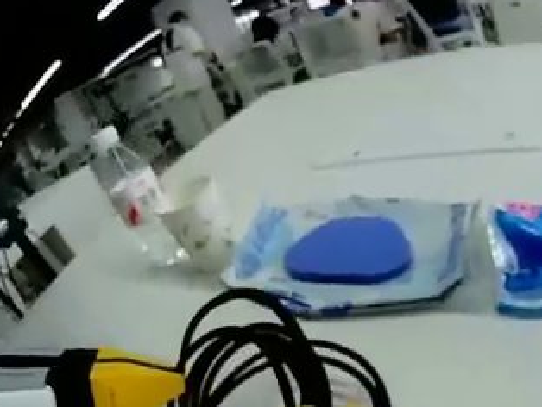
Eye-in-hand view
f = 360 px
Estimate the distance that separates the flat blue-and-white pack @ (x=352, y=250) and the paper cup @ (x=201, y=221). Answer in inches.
6 inches.

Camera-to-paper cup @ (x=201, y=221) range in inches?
13 inches.

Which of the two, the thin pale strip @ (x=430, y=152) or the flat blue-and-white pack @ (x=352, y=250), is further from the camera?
The thin pale strip.

